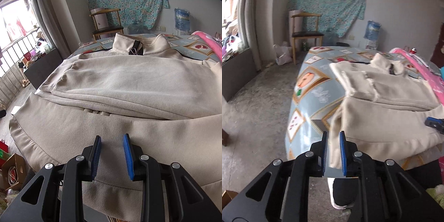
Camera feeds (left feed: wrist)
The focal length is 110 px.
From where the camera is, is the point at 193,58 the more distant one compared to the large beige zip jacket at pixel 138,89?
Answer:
yes
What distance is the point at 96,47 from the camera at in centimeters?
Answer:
40.5cm
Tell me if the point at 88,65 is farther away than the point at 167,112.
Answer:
yes
